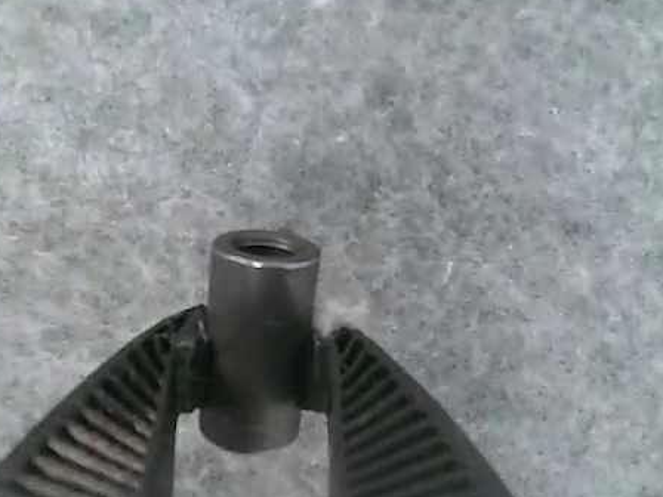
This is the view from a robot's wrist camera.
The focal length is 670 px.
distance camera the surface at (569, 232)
Roughly 15.6 centimetres.
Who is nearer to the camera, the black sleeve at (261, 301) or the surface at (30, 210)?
Looks like the black sleeve at (261, 301).
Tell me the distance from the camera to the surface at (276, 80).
Close to 14.3 centimetres.
